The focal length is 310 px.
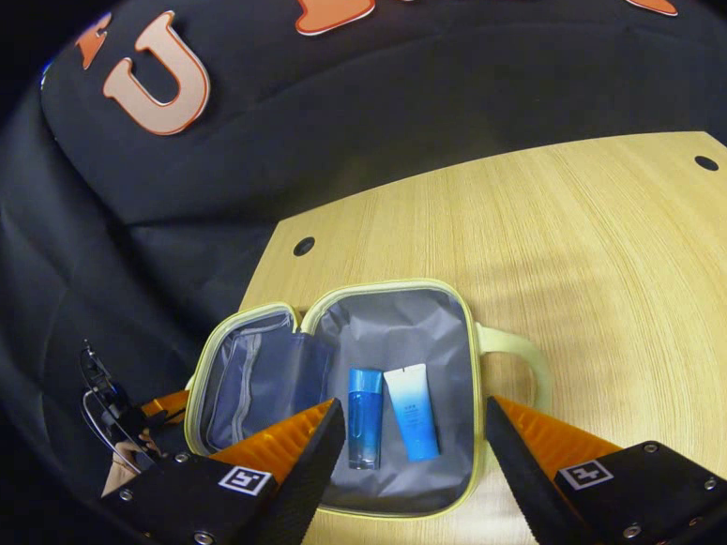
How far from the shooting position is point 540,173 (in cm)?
45.7

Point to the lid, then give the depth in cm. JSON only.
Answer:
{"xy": [245, 380], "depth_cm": 41.5}

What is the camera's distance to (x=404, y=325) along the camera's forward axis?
382 millimetres

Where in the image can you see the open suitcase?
(404, 513)

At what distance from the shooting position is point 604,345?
0.816ft

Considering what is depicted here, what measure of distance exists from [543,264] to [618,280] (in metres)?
0.110

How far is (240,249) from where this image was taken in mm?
785

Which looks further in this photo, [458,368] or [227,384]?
[227,384]

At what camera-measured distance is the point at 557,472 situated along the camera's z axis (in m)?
0.058

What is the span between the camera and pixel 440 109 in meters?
0.426

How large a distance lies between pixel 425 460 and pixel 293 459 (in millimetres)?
234

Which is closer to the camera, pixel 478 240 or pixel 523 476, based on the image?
pixel 523 476

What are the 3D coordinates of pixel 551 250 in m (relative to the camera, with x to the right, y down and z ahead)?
(0.258, -0.035, 0.360)

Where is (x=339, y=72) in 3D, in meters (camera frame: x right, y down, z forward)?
(-0.052, -0.351, 0.371)

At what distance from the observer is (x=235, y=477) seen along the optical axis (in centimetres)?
6.6

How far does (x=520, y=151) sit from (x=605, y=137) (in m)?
0.212

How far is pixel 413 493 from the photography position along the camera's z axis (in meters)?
0.232

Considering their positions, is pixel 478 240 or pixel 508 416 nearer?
pixel 508 416

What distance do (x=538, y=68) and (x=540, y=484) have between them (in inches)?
21.84

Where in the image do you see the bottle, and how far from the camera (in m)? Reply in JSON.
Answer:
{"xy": [365, 417], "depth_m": 0.300}
